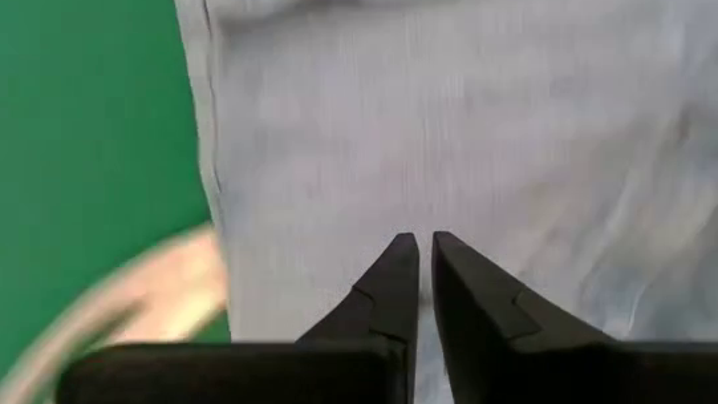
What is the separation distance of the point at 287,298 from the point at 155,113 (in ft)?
0.322

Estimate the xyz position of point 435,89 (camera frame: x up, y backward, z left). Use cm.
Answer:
(4.9, -18.4, -3.3)

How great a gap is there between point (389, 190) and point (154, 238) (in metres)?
0.107

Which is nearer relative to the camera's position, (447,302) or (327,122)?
(447,302)

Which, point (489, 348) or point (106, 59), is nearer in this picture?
point (489, 348)

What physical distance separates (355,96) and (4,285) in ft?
0.561

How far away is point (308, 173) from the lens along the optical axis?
184 millimetres

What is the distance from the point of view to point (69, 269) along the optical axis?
0.195 metres

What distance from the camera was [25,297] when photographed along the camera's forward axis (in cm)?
19.4

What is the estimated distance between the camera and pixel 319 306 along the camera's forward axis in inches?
7.44

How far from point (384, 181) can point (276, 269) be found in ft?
0.195

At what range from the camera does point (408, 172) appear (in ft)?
0.613

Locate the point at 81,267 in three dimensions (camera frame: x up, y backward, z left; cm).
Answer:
(-2.9, -19.5, 12.2)

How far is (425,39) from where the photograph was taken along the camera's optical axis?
18.2cm

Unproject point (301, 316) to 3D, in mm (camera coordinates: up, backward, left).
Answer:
(-49, -188, 24)

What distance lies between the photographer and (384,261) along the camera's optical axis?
0.290 feet

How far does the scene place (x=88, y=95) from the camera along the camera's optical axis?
0.607 ft

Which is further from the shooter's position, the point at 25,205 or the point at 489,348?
the point at 25,205

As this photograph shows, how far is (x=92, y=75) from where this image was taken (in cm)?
18.4

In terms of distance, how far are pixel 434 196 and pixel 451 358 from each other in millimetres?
108

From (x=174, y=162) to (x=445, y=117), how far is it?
0.121 metres
